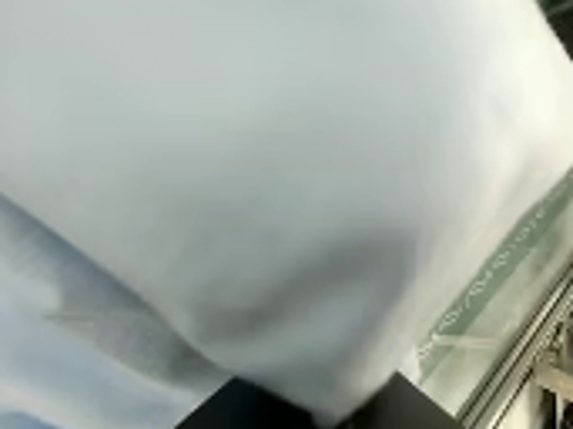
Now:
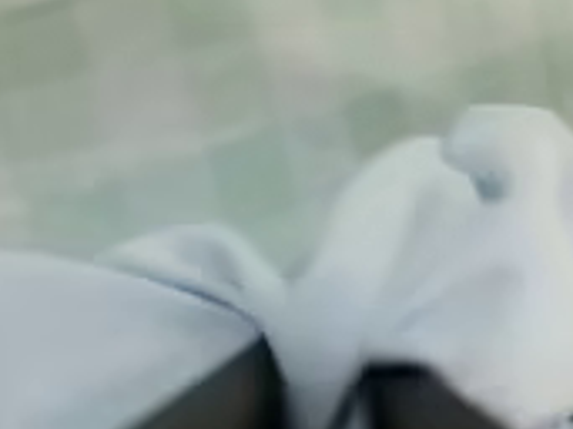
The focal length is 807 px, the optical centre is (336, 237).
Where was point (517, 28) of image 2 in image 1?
out of view
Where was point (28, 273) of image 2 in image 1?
out of view
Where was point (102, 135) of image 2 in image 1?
out of view
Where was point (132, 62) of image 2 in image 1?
out of view
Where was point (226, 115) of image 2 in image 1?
out of view
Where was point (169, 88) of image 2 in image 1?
out of view
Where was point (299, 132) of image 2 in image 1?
out of view
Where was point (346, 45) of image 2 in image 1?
out of view
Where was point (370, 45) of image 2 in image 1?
out of view
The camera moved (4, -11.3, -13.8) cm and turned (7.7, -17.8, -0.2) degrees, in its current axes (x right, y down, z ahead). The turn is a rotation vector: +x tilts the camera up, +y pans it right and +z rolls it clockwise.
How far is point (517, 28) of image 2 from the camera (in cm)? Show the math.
Match in image 1: out of view, so can't triangulate
Estimated depth ≈ 44.8 cm
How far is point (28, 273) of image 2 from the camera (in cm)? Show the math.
Match in image 1: out of view, so can't triangulate
Estimated depth ≈ 28.8 cm
